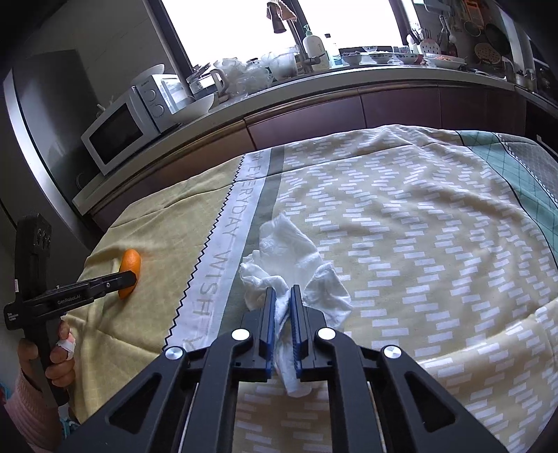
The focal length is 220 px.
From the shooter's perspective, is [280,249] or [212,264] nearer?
[280,249]

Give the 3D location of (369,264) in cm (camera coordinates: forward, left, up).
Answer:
(14.0, -6.2, -1.6)

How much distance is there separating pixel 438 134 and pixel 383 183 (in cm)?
15.1

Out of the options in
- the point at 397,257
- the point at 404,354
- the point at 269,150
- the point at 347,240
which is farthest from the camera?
the point at 269,150

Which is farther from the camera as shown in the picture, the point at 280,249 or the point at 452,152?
the point at 452,152

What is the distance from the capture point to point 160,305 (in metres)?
0.178

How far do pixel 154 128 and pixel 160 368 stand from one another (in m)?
0.851

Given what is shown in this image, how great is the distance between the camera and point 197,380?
0.063m

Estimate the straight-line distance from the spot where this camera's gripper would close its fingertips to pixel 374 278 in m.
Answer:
0.062

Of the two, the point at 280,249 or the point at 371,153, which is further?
the point at 371,153

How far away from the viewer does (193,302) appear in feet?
0.552

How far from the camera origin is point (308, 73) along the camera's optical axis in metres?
0.773

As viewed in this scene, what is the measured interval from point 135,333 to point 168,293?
5.7 centimetres

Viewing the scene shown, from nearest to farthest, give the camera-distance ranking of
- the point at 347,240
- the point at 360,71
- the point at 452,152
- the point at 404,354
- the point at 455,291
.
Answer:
the point at 404,354, the point at 455,291, the point at 347,240, the point at 452,152, the point at 360,71

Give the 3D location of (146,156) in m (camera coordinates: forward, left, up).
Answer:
(0.517, 0.404, 0.257)

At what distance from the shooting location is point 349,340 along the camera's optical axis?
0.241 ft

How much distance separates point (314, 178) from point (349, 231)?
0.094m

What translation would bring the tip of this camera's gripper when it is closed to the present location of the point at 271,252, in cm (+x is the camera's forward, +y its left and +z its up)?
(2.6, 0.8, 2.9)

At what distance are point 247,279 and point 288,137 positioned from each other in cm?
52.4

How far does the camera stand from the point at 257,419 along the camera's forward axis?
0.090 metres

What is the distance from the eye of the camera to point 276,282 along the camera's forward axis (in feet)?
0.415

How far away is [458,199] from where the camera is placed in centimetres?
14.2

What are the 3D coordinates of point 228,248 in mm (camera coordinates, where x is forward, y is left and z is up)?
(201, 49, -6)

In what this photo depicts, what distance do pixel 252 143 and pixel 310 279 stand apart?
522 mm

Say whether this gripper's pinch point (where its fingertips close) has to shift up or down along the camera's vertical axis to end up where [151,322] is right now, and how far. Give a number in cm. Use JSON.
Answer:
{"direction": "down", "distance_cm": 4.0}

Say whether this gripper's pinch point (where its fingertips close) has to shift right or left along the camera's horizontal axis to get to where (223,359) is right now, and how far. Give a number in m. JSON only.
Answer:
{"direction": "left", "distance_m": 0.021}

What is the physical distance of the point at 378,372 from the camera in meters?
0.062
